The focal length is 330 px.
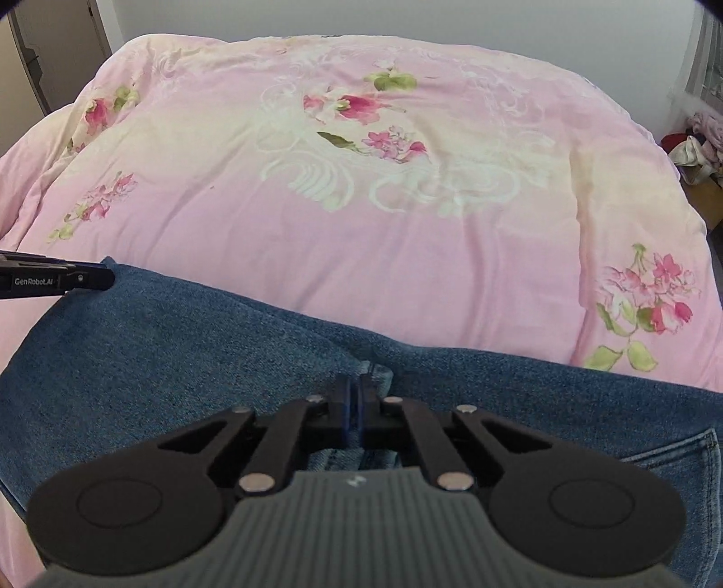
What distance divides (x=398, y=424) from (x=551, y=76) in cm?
59.4

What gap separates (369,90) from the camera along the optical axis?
37.1cm

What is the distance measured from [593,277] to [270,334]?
0.225 metres

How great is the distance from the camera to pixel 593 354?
0.570 ft

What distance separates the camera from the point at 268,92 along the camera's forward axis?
0.390 m

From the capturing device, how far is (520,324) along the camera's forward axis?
7.64 inches

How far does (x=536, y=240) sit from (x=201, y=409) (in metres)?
0.249

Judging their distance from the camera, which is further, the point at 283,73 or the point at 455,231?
the point at 283,73

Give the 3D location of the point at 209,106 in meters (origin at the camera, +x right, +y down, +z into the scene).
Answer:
(-0.213, -0.283, 0.392)

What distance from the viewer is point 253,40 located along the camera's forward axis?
545 mm

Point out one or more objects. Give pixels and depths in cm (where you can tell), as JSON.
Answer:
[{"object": "bedspread", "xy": [361, 225], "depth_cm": 24.5}, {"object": "cupboard door", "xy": [59, 49]}, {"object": "back pocket", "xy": [668, 452]}, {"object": "pants", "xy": [180, 362], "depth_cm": 16.3}]

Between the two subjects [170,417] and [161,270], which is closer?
[170,417]

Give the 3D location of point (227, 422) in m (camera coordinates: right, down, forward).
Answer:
(-0.034, 0.031, 0.080)

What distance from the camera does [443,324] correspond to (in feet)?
0.656

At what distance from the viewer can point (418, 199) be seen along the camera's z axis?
257 millimetres

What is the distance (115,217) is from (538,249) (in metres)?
0.402

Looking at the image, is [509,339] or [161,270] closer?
[509,339]

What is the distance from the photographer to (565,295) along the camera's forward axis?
0.202 metres
